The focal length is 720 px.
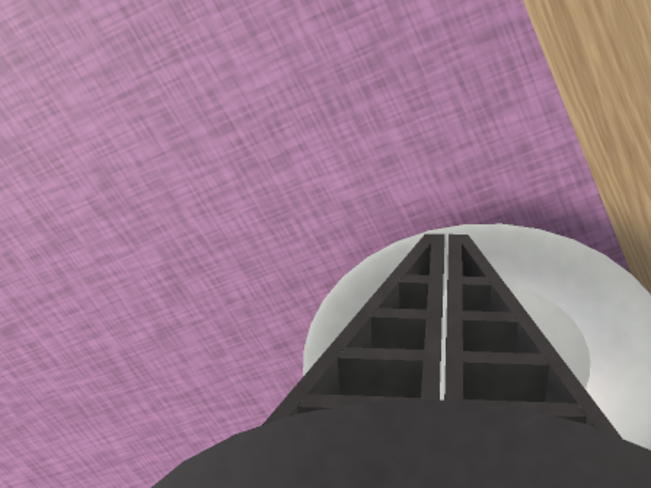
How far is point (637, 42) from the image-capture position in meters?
0.242

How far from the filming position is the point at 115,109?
298 mm

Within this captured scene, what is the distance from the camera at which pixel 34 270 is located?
348mm

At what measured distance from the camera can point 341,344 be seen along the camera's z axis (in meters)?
0.119

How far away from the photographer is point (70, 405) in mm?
389

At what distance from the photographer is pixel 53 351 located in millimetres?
372

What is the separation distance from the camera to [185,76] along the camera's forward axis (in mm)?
285

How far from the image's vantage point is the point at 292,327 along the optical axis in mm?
337
